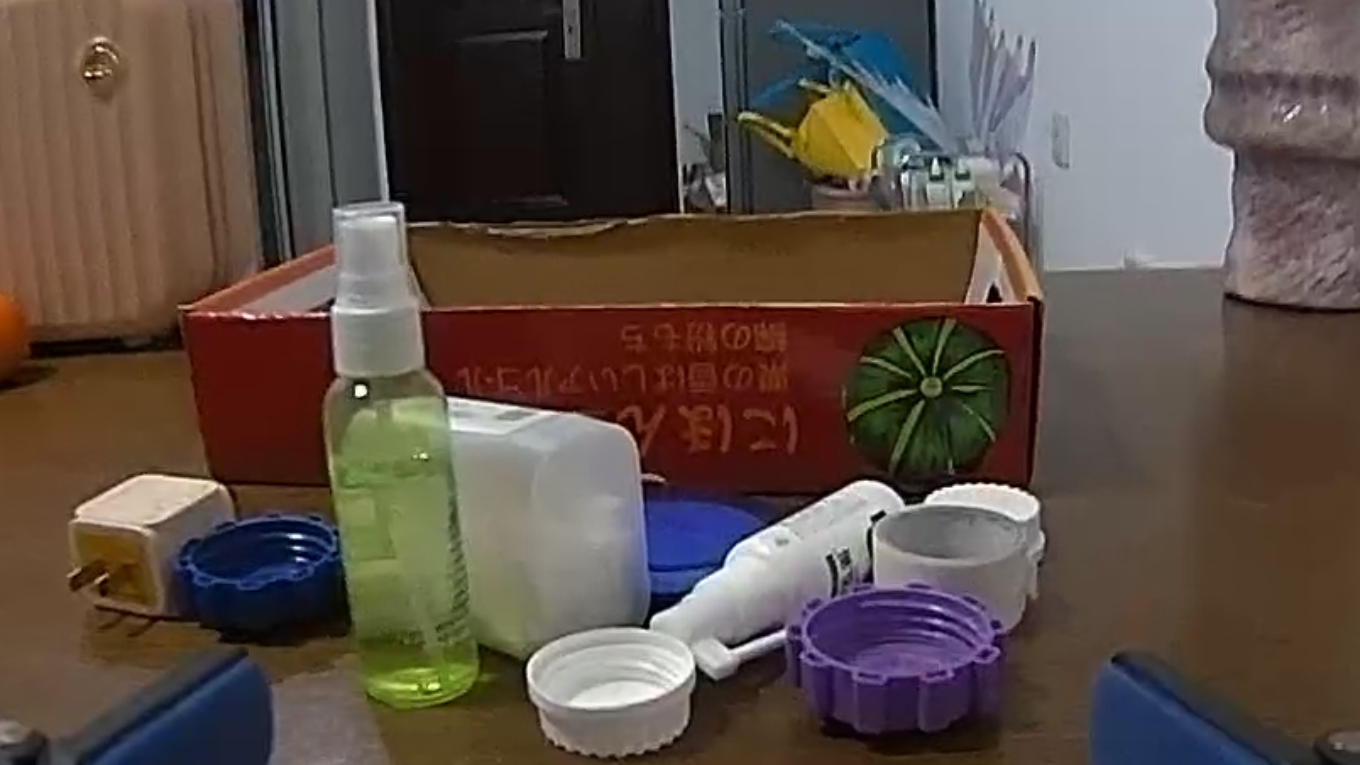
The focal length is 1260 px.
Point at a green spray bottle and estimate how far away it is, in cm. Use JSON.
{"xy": [398, 496], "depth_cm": 30.8}
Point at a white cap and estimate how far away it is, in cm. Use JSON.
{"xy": [608, 684], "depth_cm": 29.9}
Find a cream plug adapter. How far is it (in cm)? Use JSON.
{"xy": [141, 537], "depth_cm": 36.4}
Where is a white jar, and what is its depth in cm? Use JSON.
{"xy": [951, 547], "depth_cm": 35.8}
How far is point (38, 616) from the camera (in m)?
0.371
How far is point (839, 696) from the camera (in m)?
0.290
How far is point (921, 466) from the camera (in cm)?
44.9
